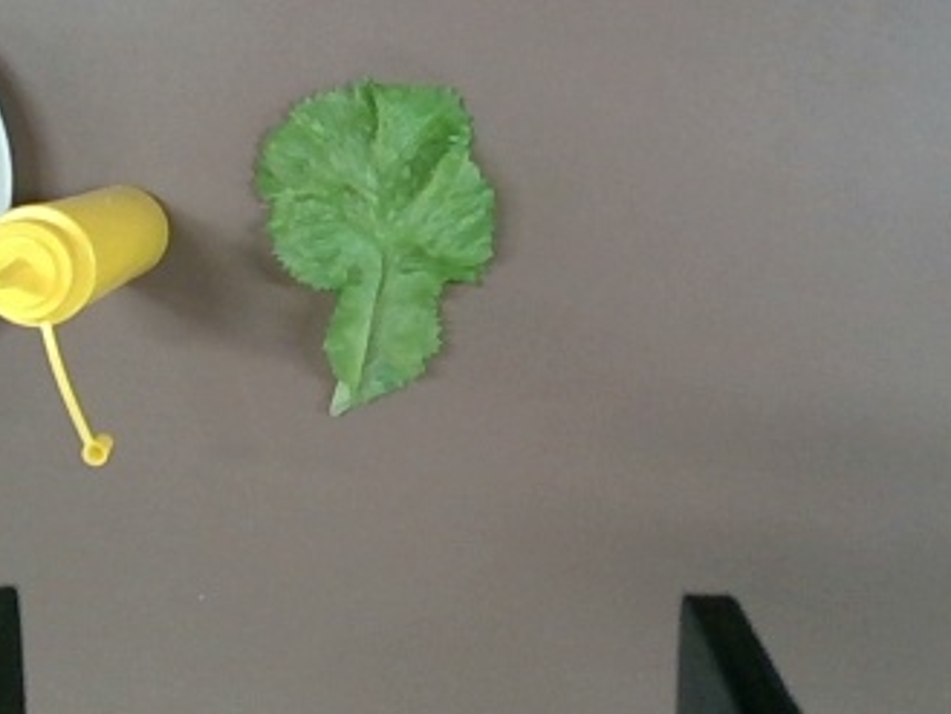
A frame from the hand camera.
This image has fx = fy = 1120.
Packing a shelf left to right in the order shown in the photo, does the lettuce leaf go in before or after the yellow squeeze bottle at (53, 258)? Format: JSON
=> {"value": "after"}
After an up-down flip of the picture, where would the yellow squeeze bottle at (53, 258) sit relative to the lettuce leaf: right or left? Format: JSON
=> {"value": "left"}
